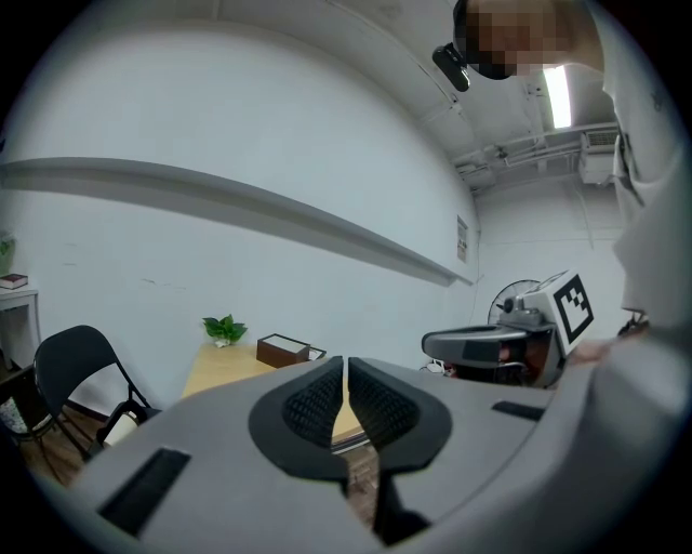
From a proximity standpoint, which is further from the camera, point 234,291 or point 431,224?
point 431,224

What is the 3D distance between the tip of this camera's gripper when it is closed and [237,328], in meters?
0.844

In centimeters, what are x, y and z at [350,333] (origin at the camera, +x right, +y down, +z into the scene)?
(3.1, 40.9, 111.8)

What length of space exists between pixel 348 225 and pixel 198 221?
82.0 cm

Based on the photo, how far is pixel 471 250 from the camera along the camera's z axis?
7.242 feet

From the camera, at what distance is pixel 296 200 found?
73.7cm

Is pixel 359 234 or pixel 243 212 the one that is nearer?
pixel 243 212

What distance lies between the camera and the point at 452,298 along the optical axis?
6.750 ft

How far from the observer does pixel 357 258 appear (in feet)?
3.725

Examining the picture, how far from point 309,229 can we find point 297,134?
561 millimetres

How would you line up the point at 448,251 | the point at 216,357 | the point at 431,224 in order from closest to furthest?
the point at 216,357 → the point at 431,224 → the point at 448,251

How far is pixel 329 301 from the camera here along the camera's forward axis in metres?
1.021

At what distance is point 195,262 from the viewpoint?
618 millimetres

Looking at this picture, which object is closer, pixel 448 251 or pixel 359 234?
pixel 359 234

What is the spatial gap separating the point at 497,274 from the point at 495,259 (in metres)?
0.262

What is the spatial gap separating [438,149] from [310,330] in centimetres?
265.6

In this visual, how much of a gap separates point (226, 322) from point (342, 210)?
836 mm

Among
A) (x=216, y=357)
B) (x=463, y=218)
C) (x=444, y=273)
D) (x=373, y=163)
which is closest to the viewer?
(x=216, y=357)

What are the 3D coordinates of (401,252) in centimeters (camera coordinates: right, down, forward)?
(46.6, -19.9, 132.8)

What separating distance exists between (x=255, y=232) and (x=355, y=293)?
0.735 meters

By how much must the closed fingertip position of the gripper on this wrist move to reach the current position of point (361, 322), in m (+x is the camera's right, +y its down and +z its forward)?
(0.104, 0.292, 1.060)

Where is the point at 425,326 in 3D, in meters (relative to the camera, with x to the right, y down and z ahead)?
(0.880, 0.559, 1.671)

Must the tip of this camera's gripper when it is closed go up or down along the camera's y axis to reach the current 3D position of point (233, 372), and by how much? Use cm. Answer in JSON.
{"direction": "down", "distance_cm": 31.5}

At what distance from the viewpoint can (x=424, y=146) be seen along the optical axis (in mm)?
1505

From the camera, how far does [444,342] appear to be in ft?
0.459

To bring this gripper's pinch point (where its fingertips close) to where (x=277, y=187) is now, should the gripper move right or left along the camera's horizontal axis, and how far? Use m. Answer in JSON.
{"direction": "left", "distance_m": 0.332}

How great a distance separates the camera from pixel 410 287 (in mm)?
1484
